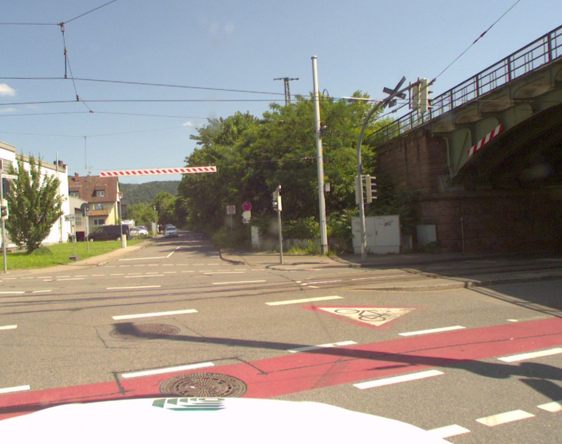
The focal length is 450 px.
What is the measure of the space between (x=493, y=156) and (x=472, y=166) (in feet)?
4.18

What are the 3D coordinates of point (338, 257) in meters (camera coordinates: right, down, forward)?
(2.35, 1.60, 21.33)

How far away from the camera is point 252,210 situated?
29.5m

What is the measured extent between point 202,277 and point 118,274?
434 cm

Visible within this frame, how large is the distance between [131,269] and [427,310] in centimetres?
1364

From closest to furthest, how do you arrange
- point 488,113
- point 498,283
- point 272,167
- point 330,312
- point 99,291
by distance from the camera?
1. point 330,312
2. point 99,291
3. point 498,283
4. point 488,113
5. point 272,167

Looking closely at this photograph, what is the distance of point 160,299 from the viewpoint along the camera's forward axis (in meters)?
9.22

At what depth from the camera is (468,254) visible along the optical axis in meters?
20.9

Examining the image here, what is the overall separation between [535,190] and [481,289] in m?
15.5

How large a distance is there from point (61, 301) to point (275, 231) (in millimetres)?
16067

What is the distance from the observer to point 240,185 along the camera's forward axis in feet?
97.3

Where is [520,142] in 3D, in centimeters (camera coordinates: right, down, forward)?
(910, -309, 2037)

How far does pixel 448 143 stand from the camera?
2221 cm

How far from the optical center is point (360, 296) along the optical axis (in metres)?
9.40

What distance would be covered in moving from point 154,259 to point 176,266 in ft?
12.6

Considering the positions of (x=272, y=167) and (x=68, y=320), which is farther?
(x=272, y=167)

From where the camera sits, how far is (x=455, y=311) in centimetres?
826

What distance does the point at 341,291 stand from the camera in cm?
984

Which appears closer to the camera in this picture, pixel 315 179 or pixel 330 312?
pixel 330 312

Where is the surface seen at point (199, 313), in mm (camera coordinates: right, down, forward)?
(-1476, 1582, 7675)

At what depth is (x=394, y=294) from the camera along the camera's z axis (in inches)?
379

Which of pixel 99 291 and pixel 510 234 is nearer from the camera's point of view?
pixel 99 291

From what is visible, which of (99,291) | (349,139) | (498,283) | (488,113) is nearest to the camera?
(99,291)
